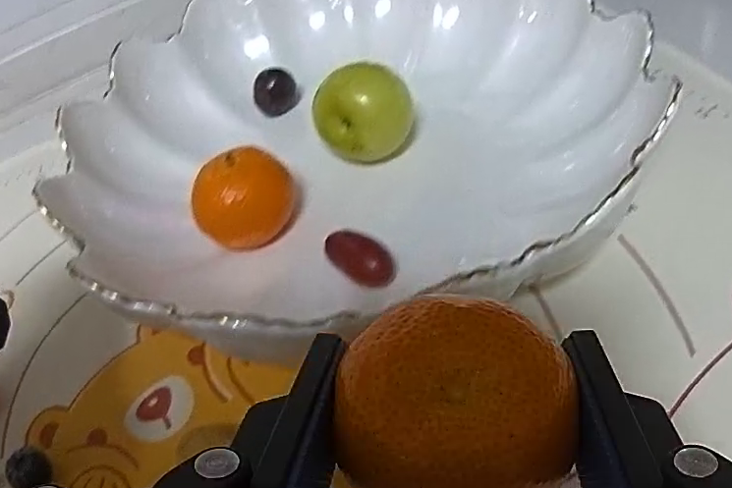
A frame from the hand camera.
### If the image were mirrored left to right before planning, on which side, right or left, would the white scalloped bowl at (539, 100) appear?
Left

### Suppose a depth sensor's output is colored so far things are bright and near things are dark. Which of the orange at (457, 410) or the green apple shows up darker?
The orange

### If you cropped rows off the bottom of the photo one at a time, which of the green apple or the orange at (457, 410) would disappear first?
The orange

